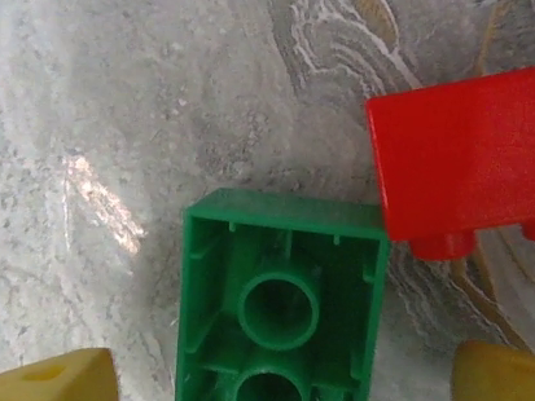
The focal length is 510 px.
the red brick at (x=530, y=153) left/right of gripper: right
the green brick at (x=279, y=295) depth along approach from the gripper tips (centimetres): 0.5
